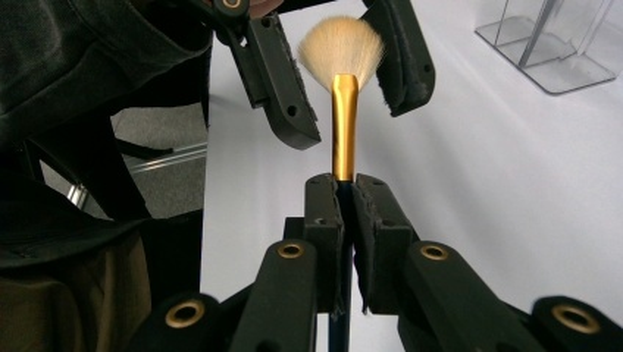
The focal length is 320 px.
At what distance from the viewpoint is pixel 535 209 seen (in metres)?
0.205

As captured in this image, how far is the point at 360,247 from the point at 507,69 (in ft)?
0.967

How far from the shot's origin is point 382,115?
0.939 ft

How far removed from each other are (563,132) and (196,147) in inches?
45.83

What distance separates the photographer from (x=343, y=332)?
3.43 inches

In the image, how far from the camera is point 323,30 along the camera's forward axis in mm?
91

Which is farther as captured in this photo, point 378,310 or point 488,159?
point 488,159

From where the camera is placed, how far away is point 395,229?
71 millimetres

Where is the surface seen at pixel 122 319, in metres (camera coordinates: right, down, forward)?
(-0.170, 0.129, 0.286)

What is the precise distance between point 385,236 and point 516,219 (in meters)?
0.176

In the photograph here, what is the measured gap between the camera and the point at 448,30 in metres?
0.351

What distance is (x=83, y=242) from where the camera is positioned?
313 mm

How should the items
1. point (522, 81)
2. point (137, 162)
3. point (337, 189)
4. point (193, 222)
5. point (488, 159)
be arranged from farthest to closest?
point (137, 162) > point (193, 222) > point (522, 81) > point (488, 159) > point (337, 189)

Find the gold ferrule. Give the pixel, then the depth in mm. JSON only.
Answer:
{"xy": [341, 125], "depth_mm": 93}

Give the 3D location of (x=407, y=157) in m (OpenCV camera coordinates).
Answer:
(0.076, -0.015, 0.251)

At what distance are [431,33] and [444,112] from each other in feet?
0.437

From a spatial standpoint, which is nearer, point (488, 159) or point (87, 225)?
point (488, 159)

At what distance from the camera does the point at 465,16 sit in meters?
0.362
